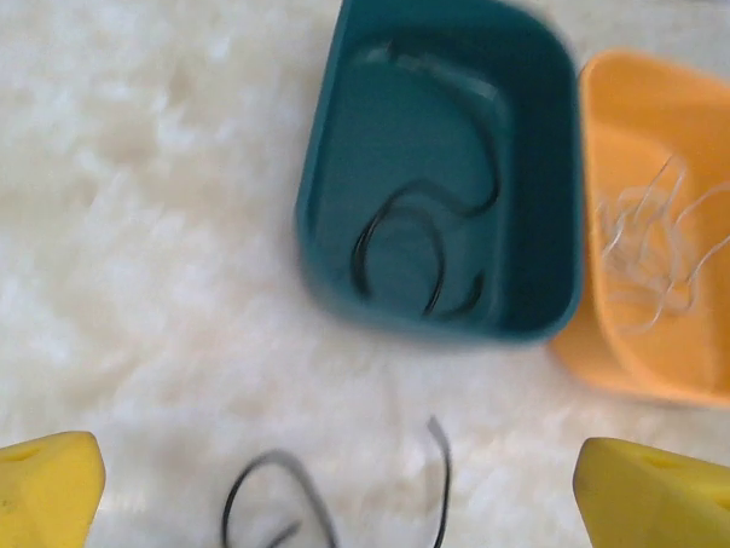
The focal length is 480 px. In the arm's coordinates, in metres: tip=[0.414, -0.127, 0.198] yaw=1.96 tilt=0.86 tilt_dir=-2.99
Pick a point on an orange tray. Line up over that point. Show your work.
Orange tray: at (650, 109)
Spot straight below the gripper: (251, 468)
Error right in the image: about 0.289 m
Error up in the image: about 0.264 m
Image right, in the arm's axes = (cos(yaw), sin(yaw)) = (cos(1.96), sin(1.96)) = (-0.379, 0.925)
Image up, in the arm's axes = (-sin(yaw), cos(yaw)) = (-0.925, -0.379)
Move = error right * image right + error up * image up = 0.289 * (-0.379, 0.925) + 0.264 * (-0.925, -0.379) = (-0.354, 0.167) m
New position = tip + move = (0.414, -0.127) + (-0.354, 0.167) = (0.060, 0.040) m
Distance to move = sqrt((-0.354)^2 + 0.167^2) = 0.391 m
Lined up before moving (within 0.02 m)? 0.391 >= 0.02, so no
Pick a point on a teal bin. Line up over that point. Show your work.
Teal bin: at (438, 208)
Spot straight below the gripper: (251, 468)
Error right in the image: about 0.116 m
Error up in the image: about 0.171 m
Image right, in the arm's axes = (cos(yaw), sin(yaw)) = (cos(1.96), sin(1.96)) = (-0.379, 0.925)
Image up, in the arm's axes = (-sin(yaw), cos(yaw)) = (-0.925, -0.379)
Move = error right * image right + error up * image up = 0.116 * (-0.379, 0.925) + 0.171 * (-0.925, -0.379) = (-0.202, 0.042) m
New position = tip + move = (0.414, -0.127) + (-0.202, 0.042) = (0.212, -0.085) m
Distance to move = sqrt((-0.202)^2 + 0.042^2) = 0.206 m
Lined up before moving (within 0.02 m)? 0.206 >= 0.02, so no
